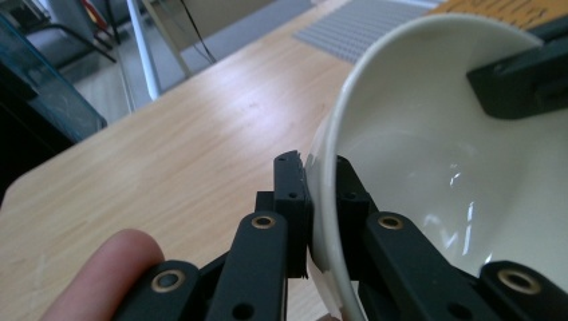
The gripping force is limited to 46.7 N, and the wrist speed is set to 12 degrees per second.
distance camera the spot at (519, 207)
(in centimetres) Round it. 11
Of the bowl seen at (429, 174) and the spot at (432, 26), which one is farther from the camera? bowl seen at (429, 174)
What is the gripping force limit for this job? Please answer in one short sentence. The gripping force limit is 46.7 N.
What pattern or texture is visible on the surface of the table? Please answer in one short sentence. The table has a light wood-grain surface.
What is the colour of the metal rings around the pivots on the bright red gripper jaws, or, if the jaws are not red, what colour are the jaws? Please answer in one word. Black.
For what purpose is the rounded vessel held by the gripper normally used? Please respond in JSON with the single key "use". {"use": "holding food or liquids"}
